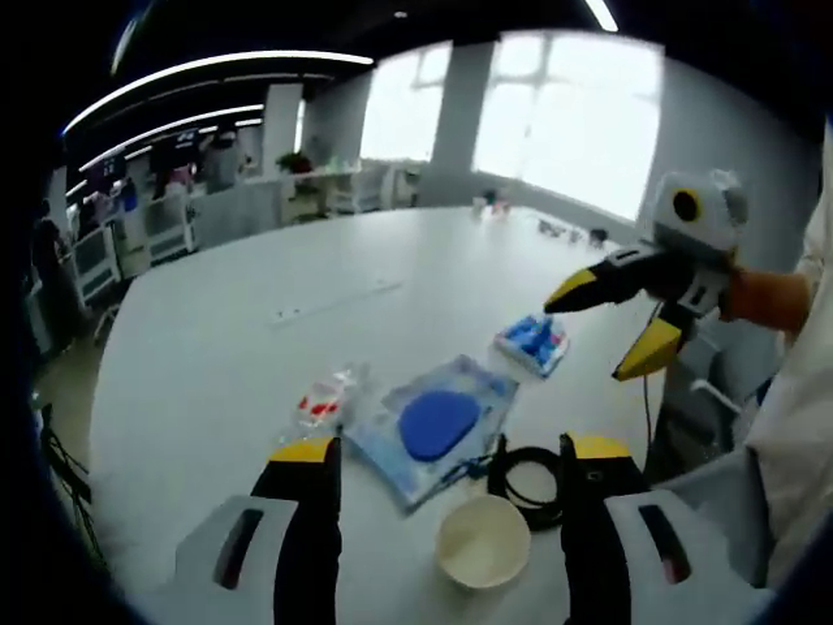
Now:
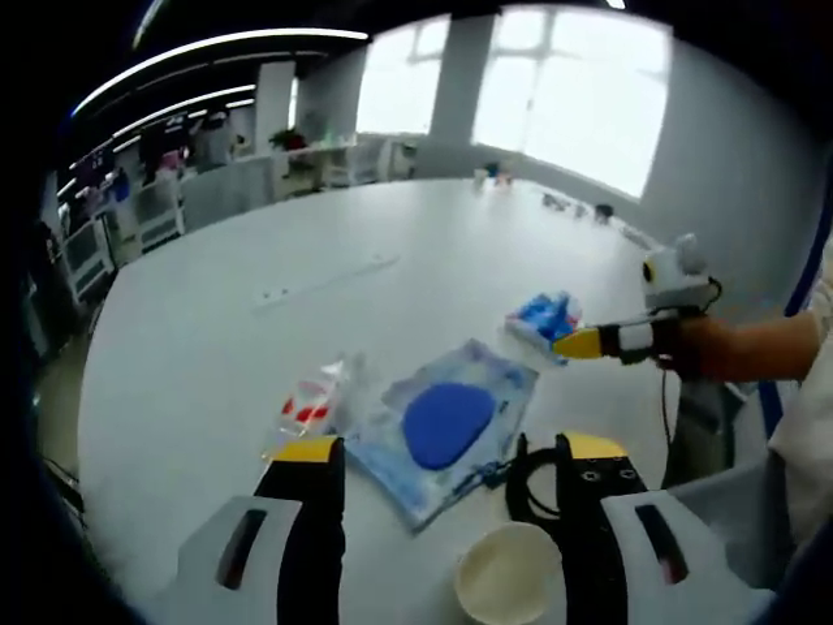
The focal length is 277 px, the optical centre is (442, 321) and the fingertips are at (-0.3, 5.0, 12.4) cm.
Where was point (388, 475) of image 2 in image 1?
[386, 464]
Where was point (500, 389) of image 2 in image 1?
[485, 397]
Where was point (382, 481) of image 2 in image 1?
[381, 468]
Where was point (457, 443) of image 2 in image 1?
[446, 440]
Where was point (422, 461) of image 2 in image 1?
[415, 454]
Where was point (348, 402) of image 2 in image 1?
[353, 404]
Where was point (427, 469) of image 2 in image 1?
[419, 460]
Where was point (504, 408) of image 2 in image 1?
[488, 412]
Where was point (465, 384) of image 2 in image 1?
[455, 392]
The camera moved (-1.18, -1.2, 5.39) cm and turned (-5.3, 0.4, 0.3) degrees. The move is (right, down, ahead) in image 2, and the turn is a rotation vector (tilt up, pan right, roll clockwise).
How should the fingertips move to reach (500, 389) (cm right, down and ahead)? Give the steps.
Same point in image 1: (485, 397)
Lens distortion: small
Without the rotation = (485, 397) rotated by (5.3, -0.4, -0.3) degrees = (482, 370)
Shift in y = 370 − 389 = -19 px
Pixels from centre = 370 − 321 = 49 px
Depth = (focal length × move down − pixels from centre × move ahead) / shift = (277 × (-1.2) − 49 × 5.39) / (-19) = (-332.4 − 264.11) / (-19) = -596.51 / (-19) = 31.4 cm
Right of the camera ≈ 6.8 cm
Down from the camera ≈ 8.1 cm
Offset = (right, down, depth) − fingertips = (6.8, 8.1, 31.4) − (-0.3, 5.0, 12.4) = (7.1, 3.1, 19.0) cm
Would closing now pinch that exact spot? no
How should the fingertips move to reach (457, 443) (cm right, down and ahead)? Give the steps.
Same point in image 1: (446, 440)
Lens distortion: small
Without the rotation = (446, 440) rotated by (5.3, -0.4, -0.3) degrees = (444, 411)
Shift in y = 411 − 443 = -32 px
Pixels from centre = 411 − 321 = 90 px
Depth = (focal length × move down − pixels from centre × move ahead) / shift = (277 × (-1.2) − 90 × 5.39) / (-32) = (-332.4 − 485.1) / (-32) = -817.5 / (-32) = 25.5 cm
Right of the camera ≈ 1.5 cm
Down from the camera ≈ 12.1 cm
Offset = (right, down, depth) − fingertips = (1.5, 12.1, 25.5) − (-0.3, 5.0, 12.4) = (1.8, 7.1, 13.1) cm
Would closing now pinch that exact spot? no
